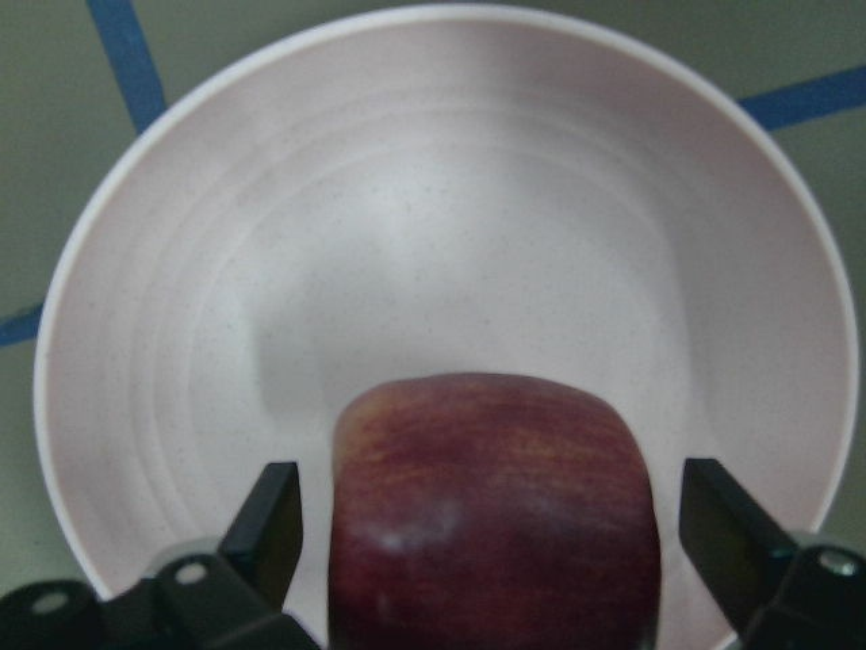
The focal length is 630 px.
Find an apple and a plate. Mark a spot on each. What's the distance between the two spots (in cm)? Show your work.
Apple: at (494, 522), depth ≈ 11.6 cm
Plate: at (422, 190), depth ≈ 15.7 cm
Gap across the image ≈ 7.1 cm
Depth gap = 15.7 − 11.6 = 4.1 cm
Total distance = √(gap across the image² + depth gap²) = √(7.1² + 4.1²) = 8.2 cm
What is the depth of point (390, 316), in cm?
16.7
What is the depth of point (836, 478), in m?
0.161
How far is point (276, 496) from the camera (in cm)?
12.5
